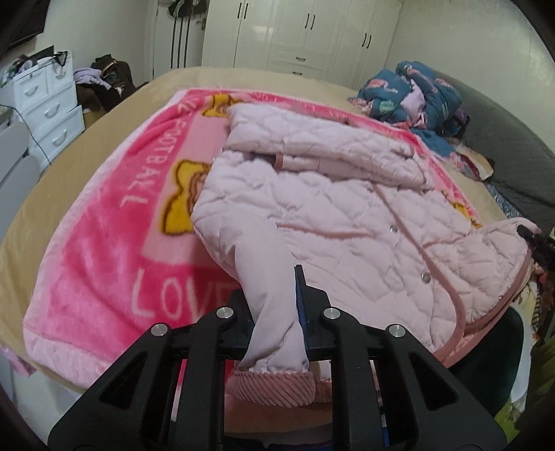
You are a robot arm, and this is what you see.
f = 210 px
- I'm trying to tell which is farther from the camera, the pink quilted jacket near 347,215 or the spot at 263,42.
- The spot at 263,42.
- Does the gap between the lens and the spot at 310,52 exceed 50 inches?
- Yes.
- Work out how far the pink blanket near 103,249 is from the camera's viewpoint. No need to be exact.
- 20 centimetres.
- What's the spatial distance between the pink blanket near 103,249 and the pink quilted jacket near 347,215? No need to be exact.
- 33 centimetres.
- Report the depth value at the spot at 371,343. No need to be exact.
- 6 centimetres.
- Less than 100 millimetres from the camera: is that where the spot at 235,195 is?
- No.
